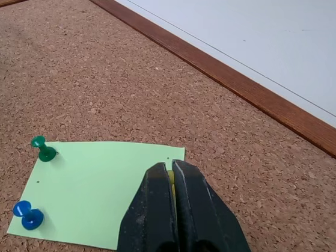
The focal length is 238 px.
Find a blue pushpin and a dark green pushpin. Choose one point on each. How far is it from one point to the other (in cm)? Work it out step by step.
Blue pushpin: at (28, 215), depth ≈ 9.9 cm
Dark green pushpin: at (44, 150), depth ≈ 11.9 cm
Difference in the image plane ≈ 2.7 cm
Depth difference = 11.9 - 9.9 = 2.0 cm
Straight-line distance = sqrt(difference in the image plane^2 + depth difference^2) = sqrt(2.7^2 + 2.0^2) = 3.4 cm
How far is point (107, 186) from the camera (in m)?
0.112
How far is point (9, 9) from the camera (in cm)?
23.8
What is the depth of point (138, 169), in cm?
11.7
